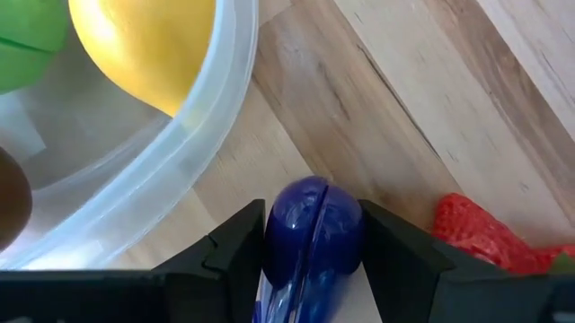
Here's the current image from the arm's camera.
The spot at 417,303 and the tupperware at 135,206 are 105 millimetres apart.
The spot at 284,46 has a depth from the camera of 113 millimetres.
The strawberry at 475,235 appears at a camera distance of 94 millimetres.
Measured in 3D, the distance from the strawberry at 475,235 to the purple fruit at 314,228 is 55 millimetres.
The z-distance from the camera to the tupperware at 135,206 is 116 millimetres.
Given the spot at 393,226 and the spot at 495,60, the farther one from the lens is the spot at 495,60.
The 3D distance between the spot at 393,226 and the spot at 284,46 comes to 77 millimetres.
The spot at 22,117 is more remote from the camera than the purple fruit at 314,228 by 36 millimetres.
